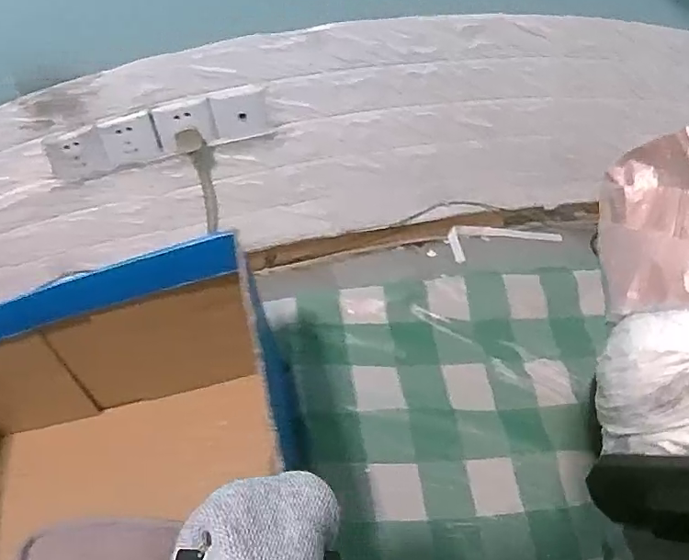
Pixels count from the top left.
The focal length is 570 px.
Prompt: Give me the range from the camera to the point at (355, 77).
A. 395 mm
B. 810 mm
Response: B. 810 mm

Prompt: Calculate the distance from the point at (469, 258) to the point at (645, 522).
A. 902 mm
B. 172 mm
C. 298 mm
D. 519 mm
Response: A. 902 mm

Prompt: Please tell me the depth of the point at (610, 5) as seen from the camera.
A. 449 mm
B. 774 mm
Response: B. 774 mm

